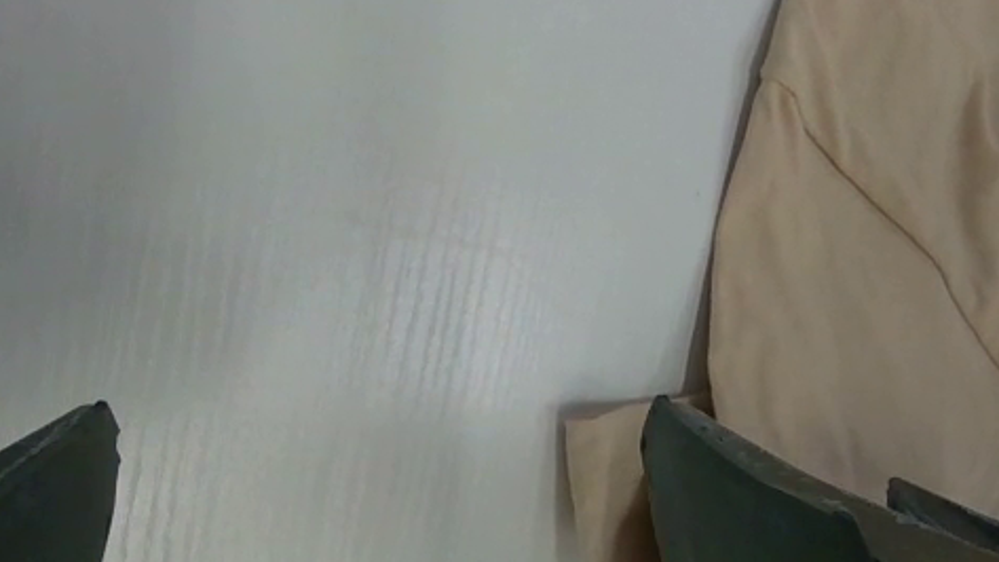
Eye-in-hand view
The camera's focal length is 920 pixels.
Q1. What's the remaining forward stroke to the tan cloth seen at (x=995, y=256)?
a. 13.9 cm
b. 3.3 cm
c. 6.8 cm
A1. a

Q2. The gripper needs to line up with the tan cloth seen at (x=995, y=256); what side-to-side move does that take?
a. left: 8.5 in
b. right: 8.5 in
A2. b

